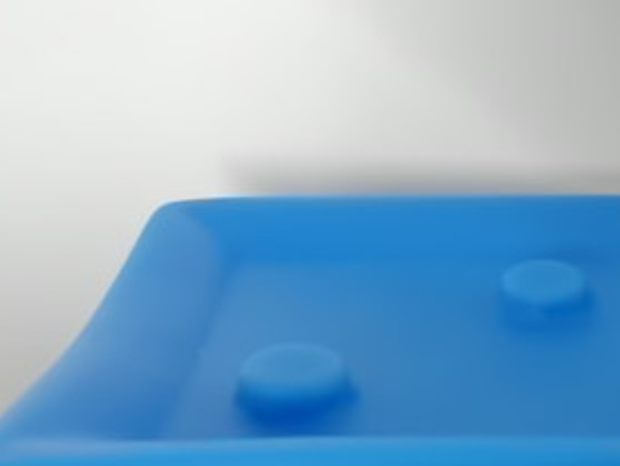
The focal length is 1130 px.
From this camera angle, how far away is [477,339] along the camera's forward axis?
8.6cm

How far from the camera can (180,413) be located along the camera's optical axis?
78mm

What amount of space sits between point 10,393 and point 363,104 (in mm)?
56

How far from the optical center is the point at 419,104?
126mm

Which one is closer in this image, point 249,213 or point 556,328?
point 556,328

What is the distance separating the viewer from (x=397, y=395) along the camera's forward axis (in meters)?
0.079

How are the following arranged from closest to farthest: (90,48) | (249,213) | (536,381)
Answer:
1. (536,381)
2. (249,213)
3. (90,48)

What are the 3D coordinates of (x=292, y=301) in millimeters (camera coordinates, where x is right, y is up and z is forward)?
(-1, -6, 95)

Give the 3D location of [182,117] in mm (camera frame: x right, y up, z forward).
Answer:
(-14, 13, 130)

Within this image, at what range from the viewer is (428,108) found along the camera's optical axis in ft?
0.412

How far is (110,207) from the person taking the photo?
5.28 inches

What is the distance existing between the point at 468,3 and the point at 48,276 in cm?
5.8

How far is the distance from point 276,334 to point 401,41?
4.7 centimetres

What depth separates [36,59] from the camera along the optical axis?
0.426 ft

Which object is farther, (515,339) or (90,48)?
(90,48)

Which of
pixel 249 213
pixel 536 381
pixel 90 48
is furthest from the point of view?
pixel 90 48

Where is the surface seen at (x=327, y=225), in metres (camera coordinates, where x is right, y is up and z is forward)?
(0.002, 0.001, 0.106)

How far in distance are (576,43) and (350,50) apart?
0.025m

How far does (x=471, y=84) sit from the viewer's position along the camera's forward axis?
12.4cm

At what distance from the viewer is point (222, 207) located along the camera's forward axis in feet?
0.359

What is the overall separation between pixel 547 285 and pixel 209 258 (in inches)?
1.20

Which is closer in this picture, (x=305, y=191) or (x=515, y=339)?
(x=515, y=339)
